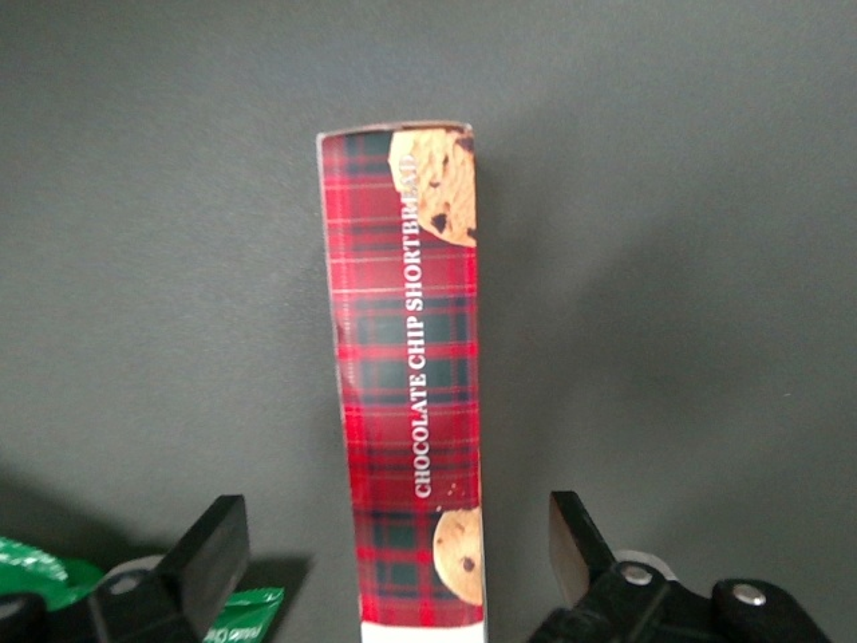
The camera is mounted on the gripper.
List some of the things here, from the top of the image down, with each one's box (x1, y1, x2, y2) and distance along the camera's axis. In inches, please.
1. red plaid cookie box: [317, 122, 485, 643]; 5.3 in
2. green snack packet: [0, 537, 103, 611]; 8.5 in

